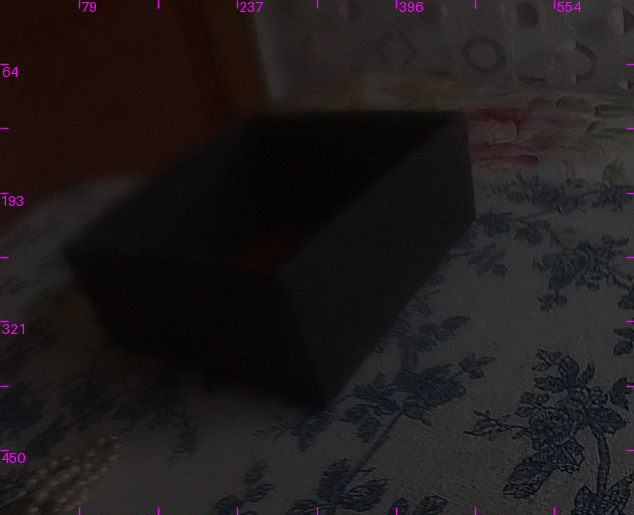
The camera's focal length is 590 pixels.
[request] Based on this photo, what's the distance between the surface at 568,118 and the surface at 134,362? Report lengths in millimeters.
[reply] 1100 mm.
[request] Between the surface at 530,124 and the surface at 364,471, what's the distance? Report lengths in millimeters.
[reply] 1096 mm.
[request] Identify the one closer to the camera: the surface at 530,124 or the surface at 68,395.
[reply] The surface at 68,395.
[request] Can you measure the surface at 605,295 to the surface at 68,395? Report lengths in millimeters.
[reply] 231 mm.
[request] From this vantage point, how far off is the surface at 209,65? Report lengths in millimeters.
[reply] 1414 mm.
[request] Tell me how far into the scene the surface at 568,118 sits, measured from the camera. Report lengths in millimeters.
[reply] 1124 mm.
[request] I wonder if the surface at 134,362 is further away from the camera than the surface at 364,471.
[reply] Yes.
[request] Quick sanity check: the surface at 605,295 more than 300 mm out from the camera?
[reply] No.
